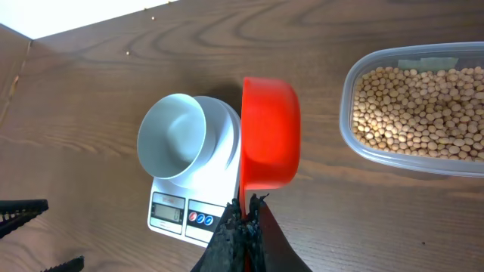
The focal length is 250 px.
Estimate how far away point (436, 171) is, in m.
0.213
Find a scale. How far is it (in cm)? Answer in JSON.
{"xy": [189, 201], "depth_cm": 36.9}
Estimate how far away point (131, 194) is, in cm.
45.1
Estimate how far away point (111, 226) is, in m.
0.453
